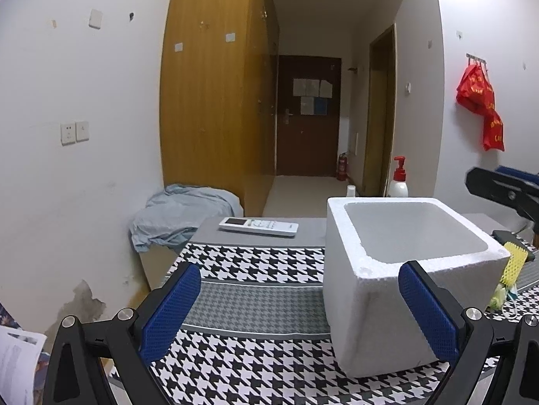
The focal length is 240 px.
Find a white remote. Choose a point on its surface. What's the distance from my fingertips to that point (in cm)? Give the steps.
Where the fingertips would meet: at (298, 255), depth ≈ 13.1 cm
White remote: at (257, 226), depth ≈ 56.2 cm
Ahead = object depth − fingertip depth = 56.2 − 13.1 = 43.1 cm
Right of the fingertips ≈ -9.8 cm
Down from the fingertips ≈ 4.6 cm
Straight-line distance = √(ahead² + right² + down²) = √(43.1² + (-9.8)² + 4.6²) = 44.4 cm
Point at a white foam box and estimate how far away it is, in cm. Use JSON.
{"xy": [371, 235], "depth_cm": 33.4}
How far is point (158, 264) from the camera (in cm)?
109.2
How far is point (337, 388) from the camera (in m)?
0.199
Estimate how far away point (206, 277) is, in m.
0.389
